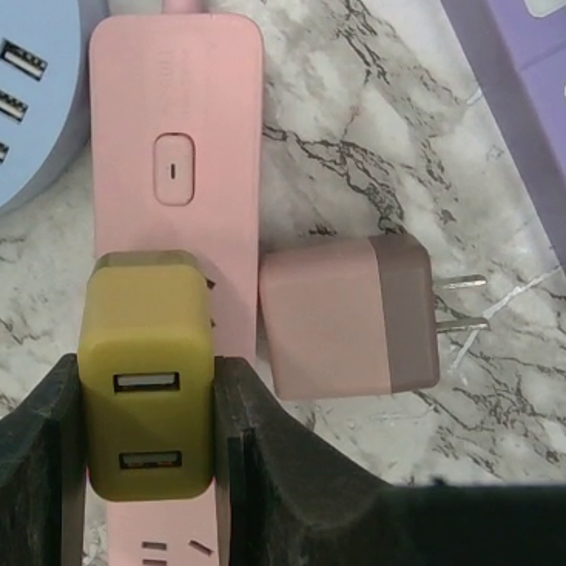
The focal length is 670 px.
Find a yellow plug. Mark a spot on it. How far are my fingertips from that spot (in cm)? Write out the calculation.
Where the fingertips would meet: pixel (156, 368), depth ≈ 14.9 cm
Yellow plug: pixel (147, 330), depth ≈ 12.5 cm
Forward = object depth - fingertip depth = 12.5 - 14.9 = -2.4 cm
Right of the fingertips ≈ -0.1 cm
Down from the fingertips ≈ -1.0 cm
Straight-line distance = √(forward² + right² + down²) = √((-2.4)² + (-0.1)² + (-1.0)²) = 2.6 cm
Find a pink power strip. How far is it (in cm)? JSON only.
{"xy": [175, 64], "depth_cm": 16.6}
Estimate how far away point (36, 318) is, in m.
0.22
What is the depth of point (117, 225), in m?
0.18
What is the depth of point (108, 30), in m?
0.17
